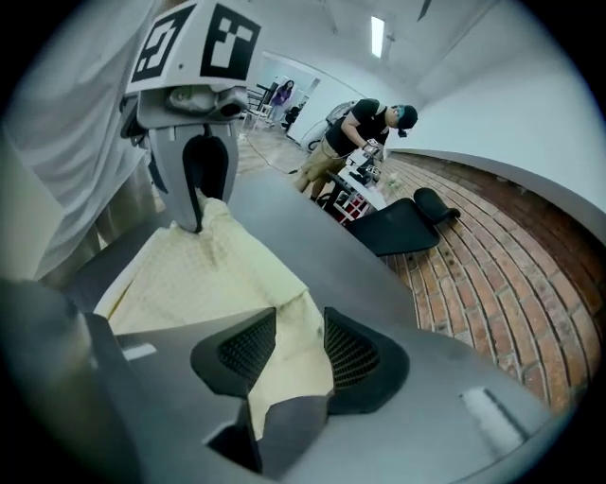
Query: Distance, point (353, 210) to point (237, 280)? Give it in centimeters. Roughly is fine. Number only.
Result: 123
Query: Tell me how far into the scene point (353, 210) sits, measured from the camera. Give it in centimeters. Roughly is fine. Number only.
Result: 119
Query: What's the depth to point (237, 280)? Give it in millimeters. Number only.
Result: 114
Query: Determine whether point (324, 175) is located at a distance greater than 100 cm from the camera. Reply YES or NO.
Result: YES
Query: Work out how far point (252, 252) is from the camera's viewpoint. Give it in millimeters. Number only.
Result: 122
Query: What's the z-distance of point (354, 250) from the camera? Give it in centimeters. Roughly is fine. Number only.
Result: 45
